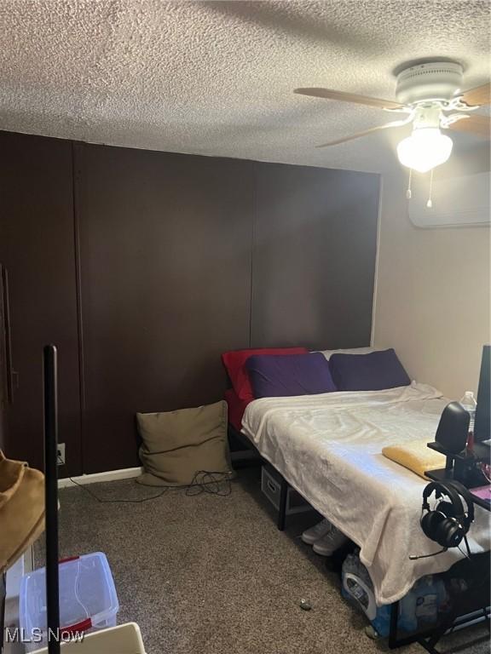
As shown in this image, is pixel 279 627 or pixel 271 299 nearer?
pixel 279 627

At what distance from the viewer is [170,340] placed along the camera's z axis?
3.32 metres

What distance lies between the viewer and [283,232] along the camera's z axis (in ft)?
11.5

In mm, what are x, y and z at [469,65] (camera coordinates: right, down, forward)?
(811, -947, 1720)

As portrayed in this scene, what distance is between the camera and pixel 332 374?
3.44 m

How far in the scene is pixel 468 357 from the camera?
307 centimetres

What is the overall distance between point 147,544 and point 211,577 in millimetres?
436

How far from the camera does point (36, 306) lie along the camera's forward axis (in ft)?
9.64

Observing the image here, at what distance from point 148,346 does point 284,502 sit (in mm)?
1365

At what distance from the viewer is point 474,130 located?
204 centimetres

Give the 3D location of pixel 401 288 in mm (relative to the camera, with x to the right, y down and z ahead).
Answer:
(1188, -296, 3623)

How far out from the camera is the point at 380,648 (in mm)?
1912

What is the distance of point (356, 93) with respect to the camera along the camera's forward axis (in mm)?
2064

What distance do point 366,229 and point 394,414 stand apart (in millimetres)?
1577

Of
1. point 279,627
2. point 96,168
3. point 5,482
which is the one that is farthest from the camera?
point 96,168

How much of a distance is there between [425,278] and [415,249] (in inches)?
9.5

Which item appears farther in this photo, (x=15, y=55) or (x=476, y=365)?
(x=476, y=365)

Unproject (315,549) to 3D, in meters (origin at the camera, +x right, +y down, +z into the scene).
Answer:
(0.37, 1.16, 2.47)

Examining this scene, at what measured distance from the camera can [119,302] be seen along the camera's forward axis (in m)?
3.15

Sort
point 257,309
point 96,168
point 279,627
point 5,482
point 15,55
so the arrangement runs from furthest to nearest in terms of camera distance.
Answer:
point 257,309 > point 96,168 > point 279,627 > point 15,55 > point 5,482

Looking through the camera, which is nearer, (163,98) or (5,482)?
(5,482)

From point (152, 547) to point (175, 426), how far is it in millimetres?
880

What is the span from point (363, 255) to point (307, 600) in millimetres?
2539
